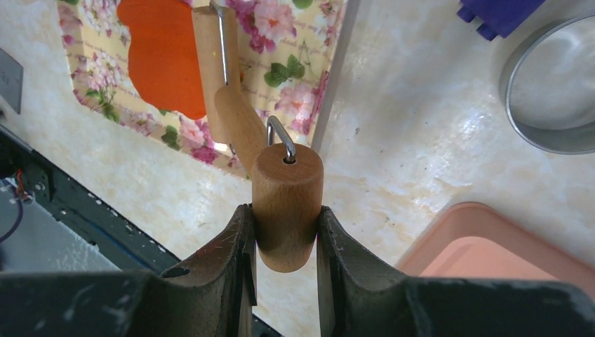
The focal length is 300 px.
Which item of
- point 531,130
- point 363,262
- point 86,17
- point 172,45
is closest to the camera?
point 363,262

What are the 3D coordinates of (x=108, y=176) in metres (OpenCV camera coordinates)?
(-0.265, 0.008, 0.422)

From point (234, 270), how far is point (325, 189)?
0.209 metres

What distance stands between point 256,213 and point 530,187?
0.659ft

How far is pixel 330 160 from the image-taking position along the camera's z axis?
26.9 centimetres

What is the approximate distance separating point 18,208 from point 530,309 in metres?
0.782

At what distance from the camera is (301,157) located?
4.80 inches

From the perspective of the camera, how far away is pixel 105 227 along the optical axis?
1.568 feet

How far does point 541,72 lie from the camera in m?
0.184

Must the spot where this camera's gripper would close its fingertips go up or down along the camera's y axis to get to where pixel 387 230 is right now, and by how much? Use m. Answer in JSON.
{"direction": "down", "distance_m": 0.034}

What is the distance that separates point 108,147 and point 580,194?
48.0 cm

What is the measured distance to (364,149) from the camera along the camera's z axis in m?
0.251

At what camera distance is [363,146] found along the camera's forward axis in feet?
0.822

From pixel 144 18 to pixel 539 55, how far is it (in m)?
0.312

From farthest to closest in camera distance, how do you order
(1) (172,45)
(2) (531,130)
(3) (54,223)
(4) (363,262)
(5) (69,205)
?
(3) (54,223), (5) (69,205), (1) (172,45), (2) (531,130), (4) (363,262)

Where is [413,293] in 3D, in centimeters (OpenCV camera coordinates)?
(1.3, 1.4, 3.3)

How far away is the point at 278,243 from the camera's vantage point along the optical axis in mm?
130

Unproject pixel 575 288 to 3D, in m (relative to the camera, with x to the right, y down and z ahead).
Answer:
(0.031, 0.013, 0.033)

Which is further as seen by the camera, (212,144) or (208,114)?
(212,144)

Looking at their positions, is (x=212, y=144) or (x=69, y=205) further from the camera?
(x=69, y=205)

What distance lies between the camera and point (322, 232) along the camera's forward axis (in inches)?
4.46

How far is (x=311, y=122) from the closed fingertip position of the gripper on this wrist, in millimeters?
117

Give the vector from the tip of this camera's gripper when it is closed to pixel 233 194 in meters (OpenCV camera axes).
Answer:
(-0.067, 0.005, 0.186)

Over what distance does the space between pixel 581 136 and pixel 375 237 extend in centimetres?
16.5

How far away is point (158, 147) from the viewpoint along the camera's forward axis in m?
0.354

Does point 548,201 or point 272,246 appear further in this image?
point 548,201

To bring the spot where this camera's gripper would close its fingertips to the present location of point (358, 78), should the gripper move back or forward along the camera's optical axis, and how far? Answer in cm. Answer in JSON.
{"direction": "forward", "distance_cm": 8.0}
